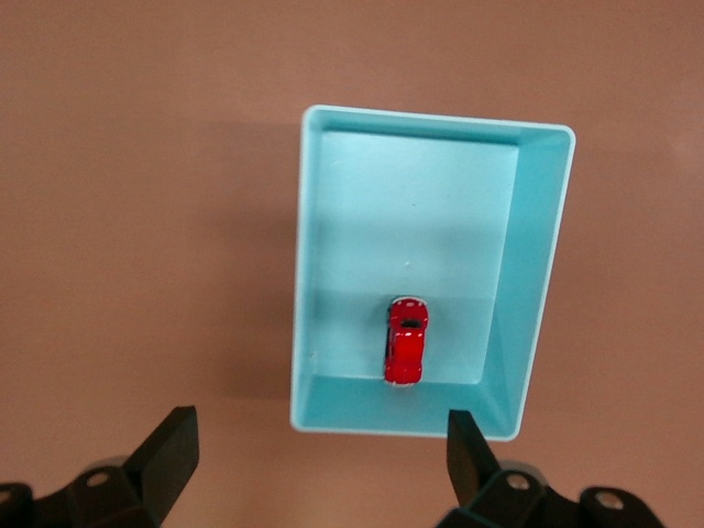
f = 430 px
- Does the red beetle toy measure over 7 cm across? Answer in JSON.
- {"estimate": false}
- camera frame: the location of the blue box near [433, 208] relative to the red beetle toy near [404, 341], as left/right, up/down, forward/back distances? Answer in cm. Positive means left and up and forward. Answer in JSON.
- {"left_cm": -3.6, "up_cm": 14.8, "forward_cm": 1.8}
